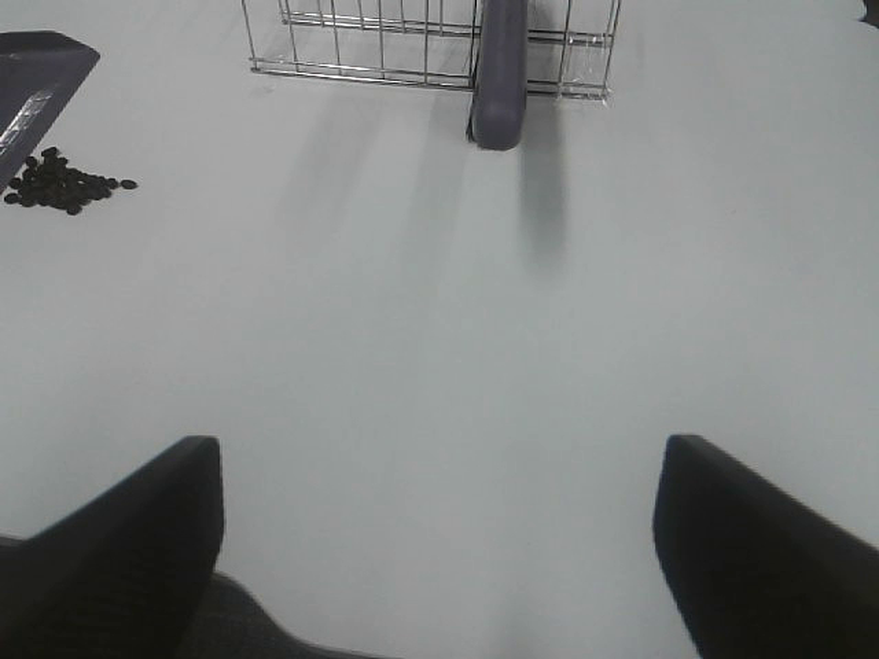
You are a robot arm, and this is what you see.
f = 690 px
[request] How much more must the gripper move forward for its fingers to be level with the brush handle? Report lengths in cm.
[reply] 28.9 cm
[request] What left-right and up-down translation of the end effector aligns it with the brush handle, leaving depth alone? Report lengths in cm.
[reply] 3.7 cm right / 5.8 cm up
